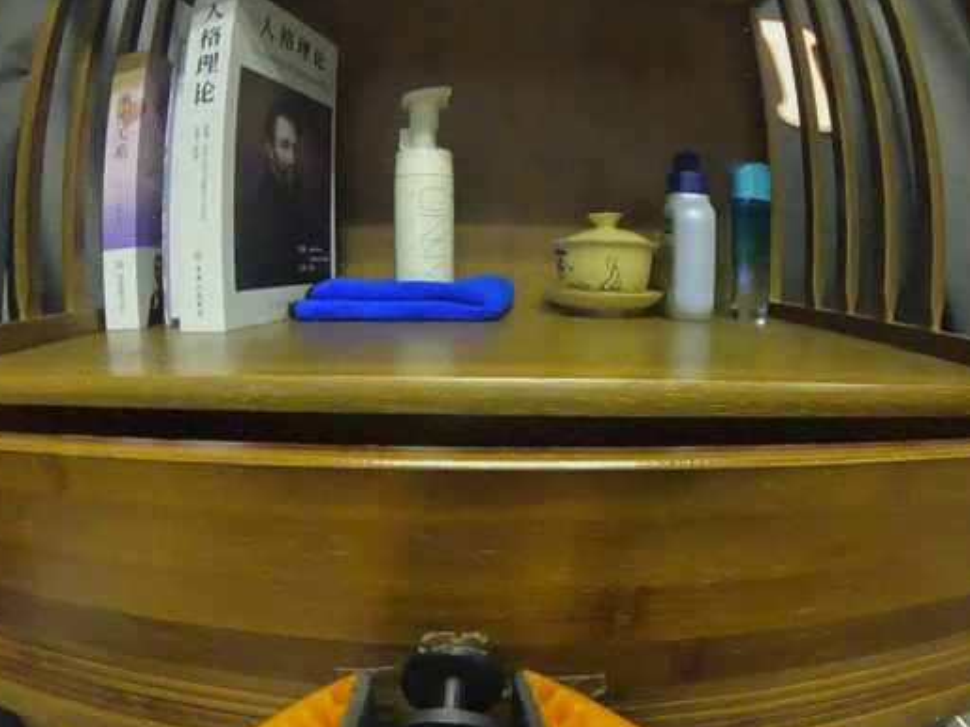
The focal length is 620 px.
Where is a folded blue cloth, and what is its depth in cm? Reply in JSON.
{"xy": [407, 298], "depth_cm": 39.6}
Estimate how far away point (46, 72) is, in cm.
26.6
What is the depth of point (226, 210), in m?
0.335
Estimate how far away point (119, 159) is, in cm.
35.0
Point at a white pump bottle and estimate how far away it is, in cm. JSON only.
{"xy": [424, 194], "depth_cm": 41.7}
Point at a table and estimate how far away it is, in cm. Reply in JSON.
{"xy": [479, 370], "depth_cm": 21.6}
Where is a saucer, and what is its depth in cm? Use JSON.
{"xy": [605, 306], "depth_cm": 41.3}
